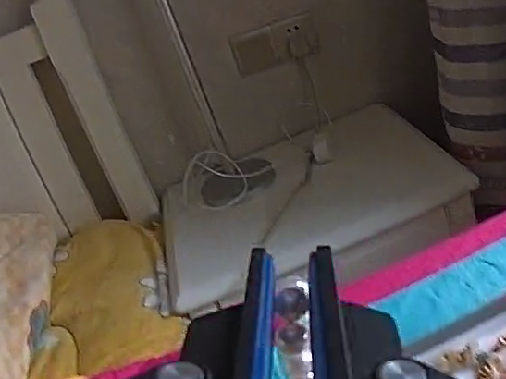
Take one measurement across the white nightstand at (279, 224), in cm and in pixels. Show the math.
Real span ≈ 52.1 cm
Endpoints: (168, 269), (450, 157)
Span in the image = √((450 − 168)² + (269 − 157)²) = 303 px
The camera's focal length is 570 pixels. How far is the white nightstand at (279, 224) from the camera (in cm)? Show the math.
Depth = focal length × real span / span in the image = 570 × 52.1 / 303 = 98.0 cm
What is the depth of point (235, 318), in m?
0.101
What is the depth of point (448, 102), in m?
0.988
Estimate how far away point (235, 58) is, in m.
1.151
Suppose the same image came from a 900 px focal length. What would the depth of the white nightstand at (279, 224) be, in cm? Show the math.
Depth = focal length × real span / span in the image = 900 × 52.1 / 303 = 154.8 cm
